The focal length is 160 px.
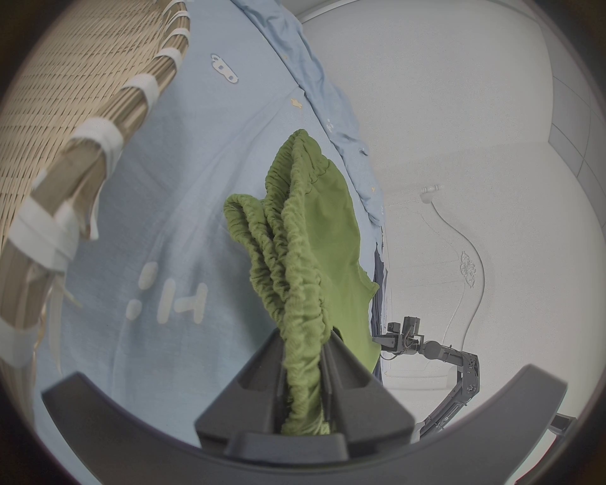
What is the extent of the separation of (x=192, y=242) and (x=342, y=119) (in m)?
0.581

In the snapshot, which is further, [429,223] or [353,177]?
[429,223]

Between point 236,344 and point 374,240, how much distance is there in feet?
2.685

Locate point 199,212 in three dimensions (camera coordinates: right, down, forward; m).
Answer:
(-0.073, -0.021, 0.103)

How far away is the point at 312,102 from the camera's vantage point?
0.359 m

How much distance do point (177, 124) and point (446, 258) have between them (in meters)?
1.255

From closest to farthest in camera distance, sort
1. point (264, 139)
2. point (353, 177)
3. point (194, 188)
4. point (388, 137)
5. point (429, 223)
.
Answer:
point (194, 188) → point (264, 139) → point (353, 177) → point (429, 223) → point (388, 137)

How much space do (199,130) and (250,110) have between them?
0.093 m

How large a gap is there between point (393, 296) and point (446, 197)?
0.890 m

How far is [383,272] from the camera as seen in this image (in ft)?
2.885

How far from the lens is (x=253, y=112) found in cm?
16.7

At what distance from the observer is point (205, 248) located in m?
0.104

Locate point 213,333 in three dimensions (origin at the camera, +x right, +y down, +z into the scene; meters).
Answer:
(-0.062, 0.063, 0.097)

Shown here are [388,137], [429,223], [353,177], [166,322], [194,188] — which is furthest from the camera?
[388,137]

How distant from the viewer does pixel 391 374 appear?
695mm

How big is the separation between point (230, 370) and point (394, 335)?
0.482m

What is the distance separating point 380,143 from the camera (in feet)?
4.435

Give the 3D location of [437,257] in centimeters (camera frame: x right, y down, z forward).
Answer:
(86.1, 9.0, 86.0)

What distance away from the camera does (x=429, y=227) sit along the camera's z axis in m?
0.977

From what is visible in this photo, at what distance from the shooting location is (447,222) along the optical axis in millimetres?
914

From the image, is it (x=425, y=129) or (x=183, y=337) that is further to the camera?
(x=425, y=129)

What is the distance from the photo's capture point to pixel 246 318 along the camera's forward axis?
12.3 cm

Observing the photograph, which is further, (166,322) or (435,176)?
(435,176)
